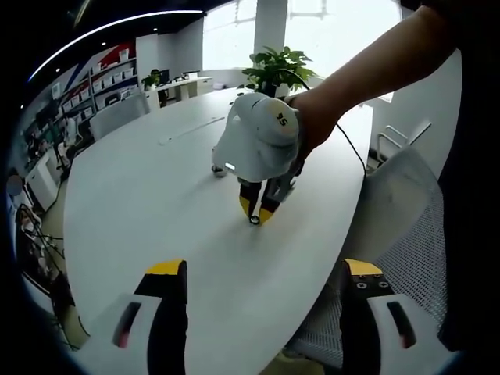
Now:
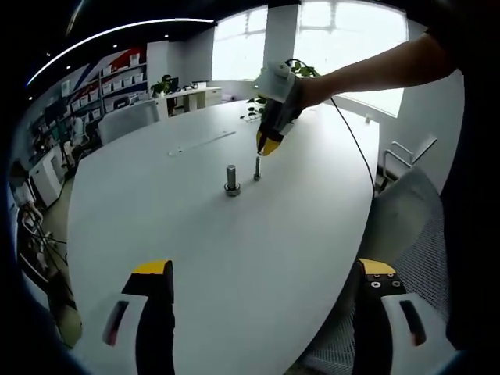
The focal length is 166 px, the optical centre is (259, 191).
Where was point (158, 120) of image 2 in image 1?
[150, 112]
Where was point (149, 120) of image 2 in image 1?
[140, 113]
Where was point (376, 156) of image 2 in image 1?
[369, 141]
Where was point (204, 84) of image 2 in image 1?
[195, 75]
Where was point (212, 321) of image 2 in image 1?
[202, 301]
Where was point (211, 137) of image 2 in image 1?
[201, 123]
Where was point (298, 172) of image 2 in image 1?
hidden
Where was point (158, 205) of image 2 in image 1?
[149, 191]
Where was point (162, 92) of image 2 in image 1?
[153, 85]
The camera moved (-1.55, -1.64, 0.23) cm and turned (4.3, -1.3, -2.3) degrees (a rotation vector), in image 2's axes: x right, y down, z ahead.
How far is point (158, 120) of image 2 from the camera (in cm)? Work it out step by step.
In image 1: (150, 112)
Lens distortion: too large to triangulate
Depth by eye ≈ 86.0 cm
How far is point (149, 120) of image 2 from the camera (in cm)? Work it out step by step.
In image 1: (140, 113)
Lens distortion: too large to triangulate
Depth by eye ≈ 81.5 cm
